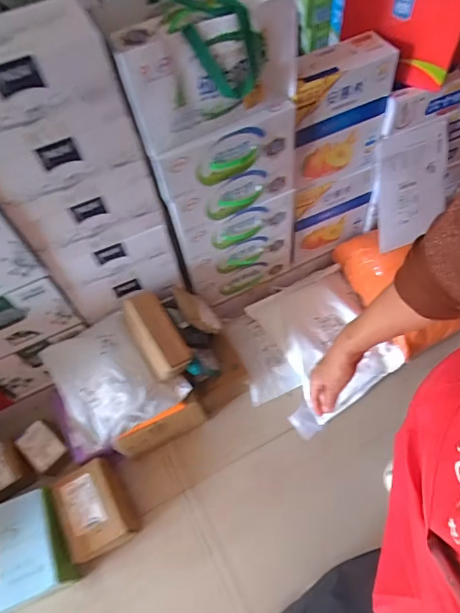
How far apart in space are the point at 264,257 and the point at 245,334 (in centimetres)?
25.9

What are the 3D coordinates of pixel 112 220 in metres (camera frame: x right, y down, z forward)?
(-0.250, -0.184, 0.955)

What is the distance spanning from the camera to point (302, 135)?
102.7 cm

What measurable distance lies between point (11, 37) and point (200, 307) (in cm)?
75.7

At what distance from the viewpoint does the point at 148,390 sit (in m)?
1.097

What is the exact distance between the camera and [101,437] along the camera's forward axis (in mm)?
1047

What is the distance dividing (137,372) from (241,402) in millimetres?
371

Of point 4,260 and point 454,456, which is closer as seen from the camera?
point 454,456

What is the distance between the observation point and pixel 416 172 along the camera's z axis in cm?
123.3

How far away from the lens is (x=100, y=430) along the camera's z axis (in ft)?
3.451

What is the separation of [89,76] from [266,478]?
108.3 cm

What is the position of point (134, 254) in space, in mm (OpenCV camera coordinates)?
(-228, -124, 1064)

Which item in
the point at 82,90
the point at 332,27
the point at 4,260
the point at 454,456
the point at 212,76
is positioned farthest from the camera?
the point at 332,27

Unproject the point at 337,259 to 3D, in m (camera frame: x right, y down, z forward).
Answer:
(0.361, -0.159, 1.463)

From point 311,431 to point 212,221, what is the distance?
68.1 centimetres

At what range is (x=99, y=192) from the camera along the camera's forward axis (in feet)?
2.916

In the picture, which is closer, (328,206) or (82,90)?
(82,90)

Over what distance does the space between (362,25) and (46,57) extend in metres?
1.016

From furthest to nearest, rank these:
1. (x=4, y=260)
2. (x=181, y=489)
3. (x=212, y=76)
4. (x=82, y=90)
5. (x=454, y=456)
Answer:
1. (x=181, y=489)
2. (x=4, y=260)
3. (x=212, y=76)
4. (x=82, y=90)
5. (x=454, y=456)

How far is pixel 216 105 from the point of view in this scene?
838 mm

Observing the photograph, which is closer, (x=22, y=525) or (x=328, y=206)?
(x=22, y=525)

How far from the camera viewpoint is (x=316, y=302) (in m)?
1.429

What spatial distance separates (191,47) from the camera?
0.725m
